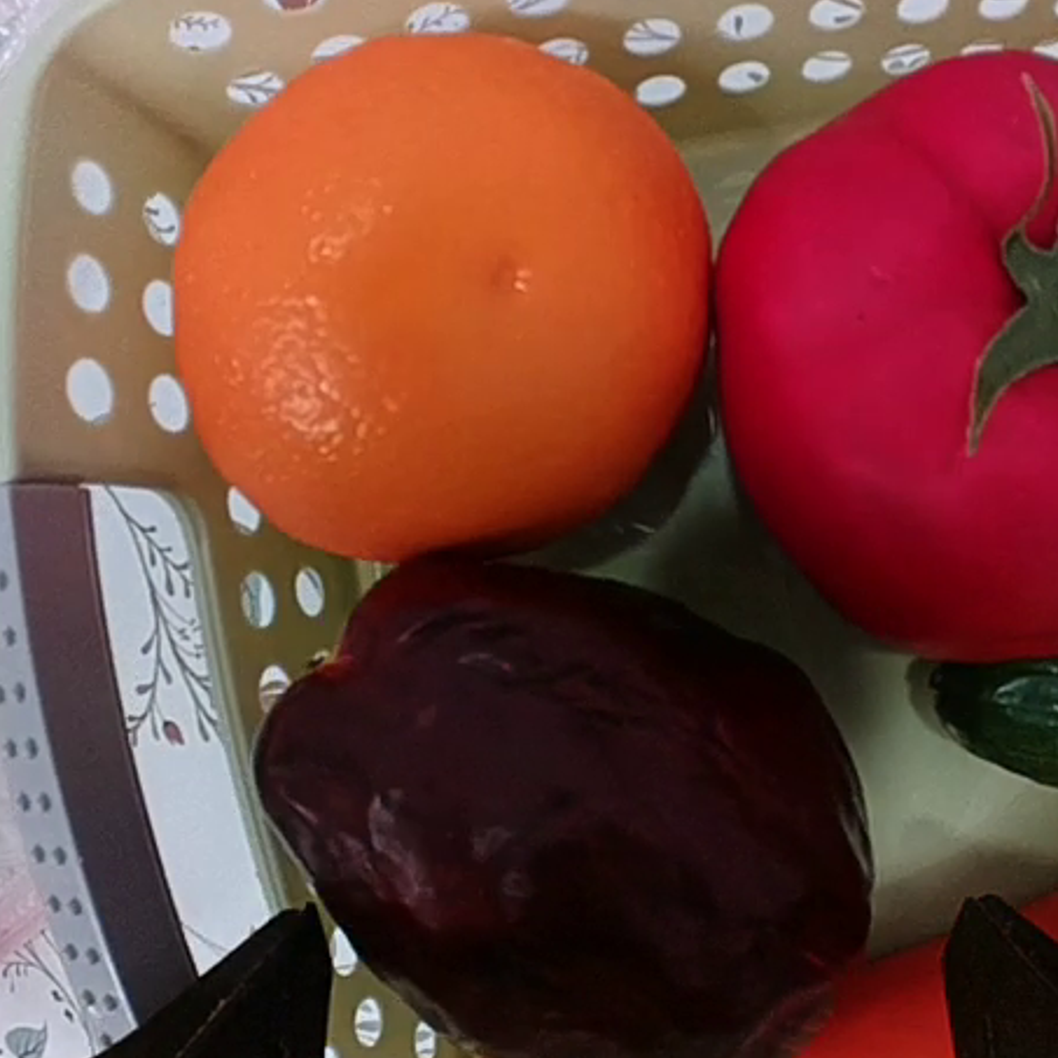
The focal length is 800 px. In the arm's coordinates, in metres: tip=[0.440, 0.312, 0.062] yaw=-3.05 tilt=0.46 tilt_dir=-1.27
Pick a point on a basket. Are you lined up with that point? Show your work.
Basket: at (122, 101)
Spot straight below the gripper: (637, 954)
Offset right in the picture: about -0.065 m
Offset up in the picture: about 0.114 m
Picture right, in the arm's axes = (cos(yaw), sin(yaw)) = (cos(-3.05), sin(-3.05)) = (-0.996, -0.091)
Picture up, in the arm's axes = (-sin(yaw), cos(yaw)) = (0.091, -0.996)
Move = offset right * picture right + offset up * picture up = -0.065 * (-0.996, -0.091) + 0.114 * (0.091, -0.996) = (0.075, -0.108) m
Target = tip + move = (0.440, 0.312) + (0.075, -0.108) = (0.515, 0.204) m
Distance to move = sqrt(0.075^2 + (-0.108)^2) = 0.131 m
Lined up (within 0.02 m)? 0.131 >= 0.02, so no
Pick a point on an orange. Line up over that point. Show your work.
Orange: at (444, 258)
Spot straight below the gripper: (637, 954)
Offset right in the picture: about -0.016 m
Offset up in the picture: about 0.082 m
Picture right, in the arm's axes = (cos(yaw), sin(yaw)) = (cos(-3.05), sin(-3.05)) = (-0.996, -0.091)
Picture up, in the arm's axes = (-sin(yaw), cos(yaw)) = (0.091, -0.996)
Move = offset right * picture right + offset up * picture up = -0.016 * (-0.996, -0.091) + 0.082 * (0.091, -0.996) = (0.023, -0.080) m
Target = tip + move = (0.440, 0.312) + (0.023, -0.080) = (0.463, 0.232) m
Distance to move = sqrt(0.023^2 + (-0.080)^2) = 0.083 m
Lined up before moving (within 0.02 m)? 0.083 >= 0.02, so no
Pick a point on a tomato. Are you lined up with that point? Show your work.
Tomato: at (989, 503)
Spot straight below the gripper: (637, 954)
Offset right in the picture: about 0.039 m
Offset up in the picture: about 0.056 m
Picture right, in the arm's axes = (cos(yaw), sin(yaw)) = (cos(-3.05), sin(-3.05)) = (-0.996, -0.091)
Picture up, in the arm's axes = (-sin(yaw), cos(yaw)) = (0.091, -0.996)
Move = offset right * picture right + offset up * picture up = 0.039 * (-0.996, -0.091) + 0.056 * (0.091, -0.996) = (-0.034, -0.059) m
Target = tip + move = (0.440, 0.312) + (-0.034, -0.059) = (0.406, 0.253) m
Distance to move = sqrt((-0.034)^2 + (-0.059)^2) = 0.068 m
Lined up (within 0.02 m)? 0.068 >= 0.02, so no
